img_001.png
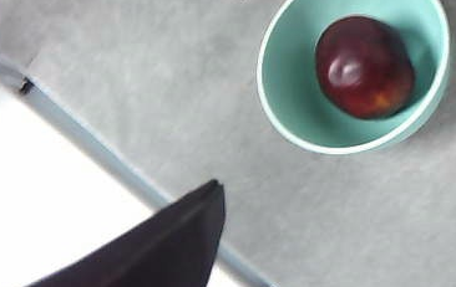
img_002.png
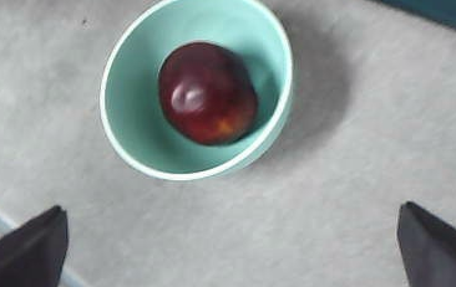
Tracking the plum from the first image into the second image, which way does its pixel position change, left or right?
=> left
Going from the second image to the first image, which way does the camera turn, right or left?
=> left
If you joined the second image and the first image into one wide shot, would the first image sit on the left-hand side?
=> yes
